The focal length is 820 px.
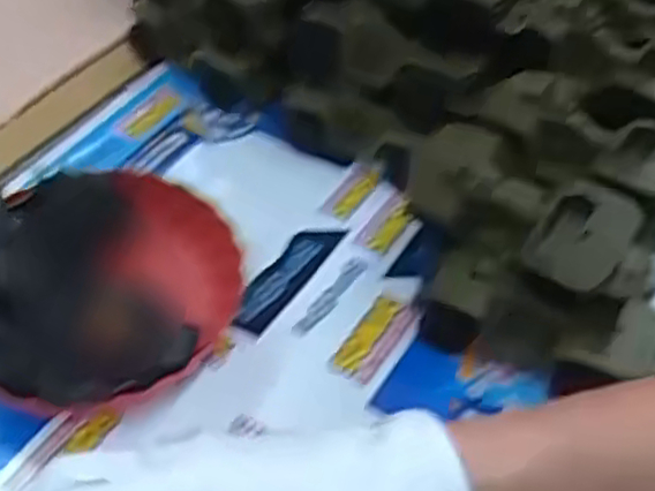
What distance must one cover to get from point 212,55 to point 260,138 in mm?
96

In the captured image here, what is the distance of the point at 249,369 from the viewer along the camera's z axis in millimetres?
646

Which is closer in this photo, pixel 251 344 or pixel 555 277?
pixel 555 277

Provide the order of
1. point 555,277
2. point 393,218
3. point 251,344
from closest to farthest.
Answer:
point 555,277
point 251,344
point 393,218

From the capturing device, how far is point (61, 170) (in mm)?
690

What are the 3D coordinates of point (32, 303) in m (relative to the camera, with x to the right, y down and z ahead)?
(-0.224, 0.044, 0.614)

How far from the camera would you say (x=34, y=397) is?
57.4 cm

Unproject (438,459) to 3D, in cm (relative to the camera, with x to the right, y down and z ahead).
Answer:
(3.7, 7.2, 27.6)

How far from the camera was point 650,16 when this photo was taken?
2.518 ft

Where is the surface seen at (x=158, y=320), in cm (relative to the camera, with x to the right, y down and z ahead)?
(-13.4, 6.0, 64.1)

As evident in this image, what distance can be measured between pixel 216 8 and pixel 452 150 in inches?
11.01

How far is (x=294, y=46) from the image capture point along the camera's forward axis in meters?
0.791

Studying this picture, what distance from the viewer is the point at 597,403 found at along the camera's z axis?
12.56 inches

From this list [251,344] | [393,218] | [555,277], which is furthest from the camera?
[393,218]

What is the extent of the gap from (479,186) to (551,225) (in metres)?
0.061

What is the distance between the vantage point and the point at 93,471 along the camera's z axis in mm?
266

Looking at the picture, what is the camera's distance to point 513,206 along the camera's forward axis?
62.6cm

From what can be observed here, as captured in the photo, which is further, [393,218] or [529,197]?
[393,218]

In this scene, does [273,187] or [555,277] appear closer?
[555,277]

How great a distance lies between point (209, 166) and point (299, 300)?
19.3cm

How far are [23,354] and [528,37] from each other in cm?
48.6

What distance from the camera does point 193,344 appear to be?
652 mm

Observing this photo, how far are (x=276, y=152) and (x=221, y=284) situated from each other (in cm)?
19.1
